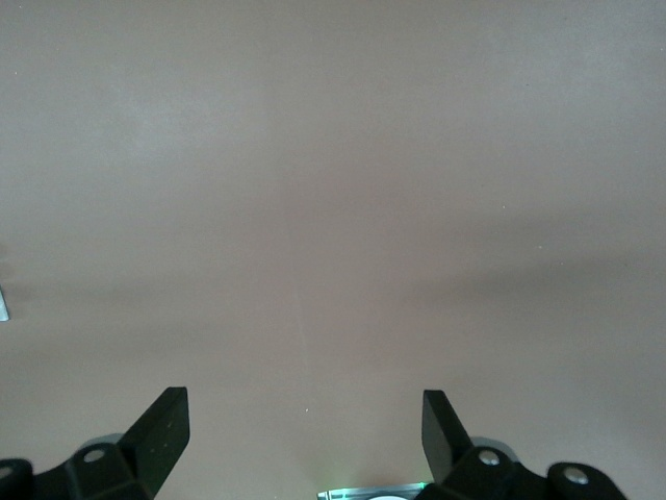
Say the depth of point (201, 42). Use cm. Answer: Around 51.3 cm
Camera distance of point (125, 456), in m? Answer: Around 0.112 m
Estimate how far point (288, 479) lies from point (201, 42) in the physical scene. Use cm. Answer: Around 67.7 cm
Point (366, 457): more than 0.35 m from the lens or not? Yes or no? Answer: Yes
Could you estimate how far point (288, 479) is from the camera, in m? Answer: Around 0.672 m
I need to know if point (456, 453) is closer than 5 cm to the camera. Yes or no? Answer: No
